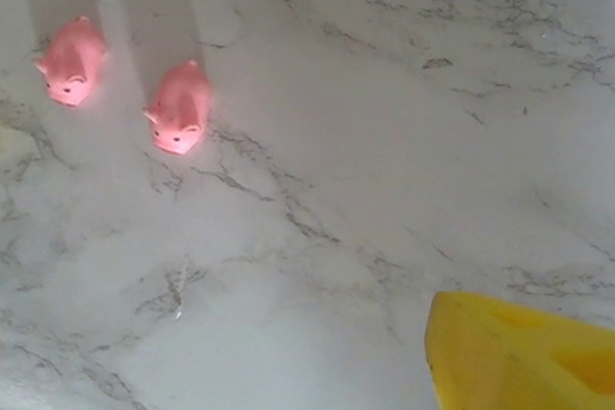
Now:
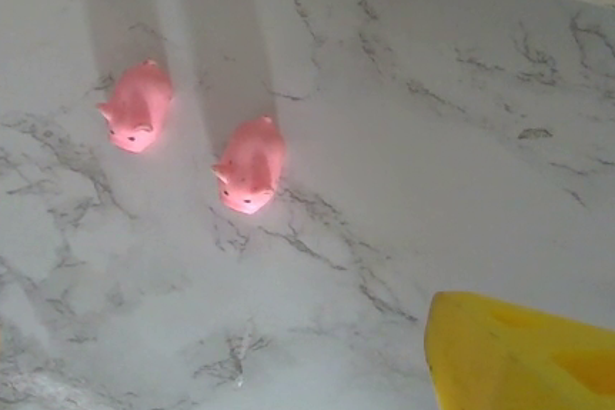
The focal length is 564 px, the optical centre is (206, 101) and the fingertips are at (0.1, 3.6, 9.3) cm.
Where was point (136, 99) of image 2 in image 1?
[69, 52]
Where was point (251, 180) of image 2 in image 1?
[179, 118]
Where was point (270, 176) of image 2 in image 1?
[197, 114]
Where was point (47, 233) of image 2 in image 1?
out of view
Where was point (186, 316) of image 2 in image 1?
[126, 256]
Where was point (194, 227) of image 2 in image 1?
[131, 173]
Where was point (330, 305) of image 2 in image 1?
[259, 234]
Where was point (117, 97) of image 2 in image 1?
[52, 52]
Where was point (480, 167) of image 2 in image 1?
[390, 97]
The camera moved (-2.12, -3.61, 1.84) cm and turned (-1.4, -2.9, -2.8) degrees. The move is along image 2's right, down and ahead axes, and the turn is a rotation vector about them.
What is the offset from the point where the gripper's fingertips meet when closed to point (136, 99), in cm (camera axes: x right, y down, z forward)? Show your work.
Match in image 1: (69, 52)
Lens distortion: small
Corrected for the turn = (69, 52) rotated by (1.4, 2.9, 2.8) degrees = (101, 33)
Disparity in y = 33 - 99 = -66 px
Pixels from centre = 33 - 101 = -68 px
Depth = (focal length * move down - pixels from centre * move ahead) / disparity = (564 * (-3.61) - (-68) * 1.84) / (-66) = (-2036.04 - (-125.12)) / (-66) = -1910.92 / (-66) = 29.0 cm
Right of the camera = (x - centre x) * depth / focal length = (136 - 206) * 29.0 / 564 = -3.6 cm
Down from the camera = (y - centre y) * depth / focal length = (99 - 101) * 29.0 / 564 = -0.1 cm
Offset = (right, down, depth) - fingertips = (-3.6, -0.1, 29.0) - (0.1, 3.6, 9.3) = (-3.7, -3.7, 19.7) cm
Would closing now pinch that exact spot? no
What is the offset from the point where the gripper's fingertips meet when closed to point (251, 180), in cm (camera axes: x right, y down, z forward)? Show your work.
Match in image 1: (179, 118)
Lens distortion: small
Corrected for the turn = (179, 118) rotated by (1.4, 2.9, 2.8) degrees = (207, 104)
Disparity in y = 104 - 180 = -76 px
Pixels from centre = 104 - 101 = 3 px
Depth = (focal length * move down - pixels from centre * move ahead) / disparity = (564 * (-3.61) - 3 * 1.84) / (-76) = (-2036.04 - 5.52) / (-76) = -2041.56 / (-76) = 26.9 cm
Right of the camera = (x - centre x) * depth / focal length = (251 - 206) * 26.9 / 564 = 2.1 cm
Down from the camera = (y - centre y) * depth / focal length = (180 - 101) * 26.9 / 564 = 3.8 cm
Offset = (right, down, depth) - fingertips = (2.1, 3.8, 26.9) - (0.1, 3.6, 9.3) = (2.0, 0.2, 17.6) cm
Would closing now pinch that exact spot? no
